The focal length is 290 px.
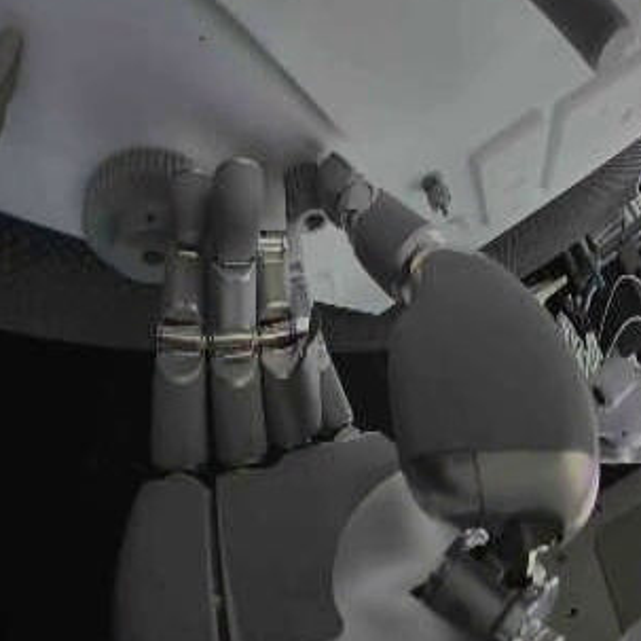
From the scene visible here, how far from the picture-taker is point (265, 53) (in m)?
0.073

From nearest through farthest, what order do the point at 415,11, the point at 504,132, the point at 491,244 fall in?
the point at 415,11 < the point at 504,132 < the point at 491,244

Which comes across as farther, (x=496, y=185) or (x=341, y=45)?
(x=496, y=185)

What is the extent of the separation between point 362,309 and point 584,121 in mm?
269

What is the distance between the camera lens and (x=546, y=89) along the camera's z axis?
100 millimetres

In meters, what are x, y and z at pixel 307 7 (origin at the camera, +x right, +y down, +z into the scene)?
(-0.006, -0.065, 0.056)

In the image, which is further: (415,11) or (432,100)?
(432,100)

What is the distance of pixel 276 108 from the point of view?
3.61 inches

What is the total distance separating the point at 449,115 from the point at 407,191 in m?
0.049

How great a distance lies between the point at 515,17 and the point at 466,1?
27 mm

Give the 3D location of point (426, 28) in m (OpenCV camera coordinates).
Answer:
(0.032, -0.075, 0.066)

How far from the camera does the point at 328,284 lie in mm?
237

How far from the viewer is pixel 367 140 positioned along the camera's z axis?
0.103 m

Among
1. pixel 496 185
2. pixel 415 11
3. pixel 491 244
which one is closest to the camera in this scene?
pixel 415 11

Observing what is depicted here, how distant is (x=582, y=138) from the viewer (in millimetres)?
136

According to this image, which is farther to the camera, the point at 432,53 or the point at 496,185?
the point at 496,185

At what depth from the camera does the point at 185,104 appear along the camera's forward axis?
79mm

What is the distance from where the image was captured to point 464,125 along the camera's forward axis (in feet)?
0.386

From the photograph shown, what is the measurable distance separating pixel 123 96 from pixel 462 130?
151 millimetres

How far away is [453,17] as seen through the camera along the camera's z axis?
0.208 ft

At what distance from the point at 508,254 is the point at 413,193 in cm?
30.0

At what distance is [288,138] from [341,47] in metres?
0.042

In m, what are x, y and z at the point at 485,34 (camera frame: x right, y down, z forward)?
(0.058, -0.083, 0.069)
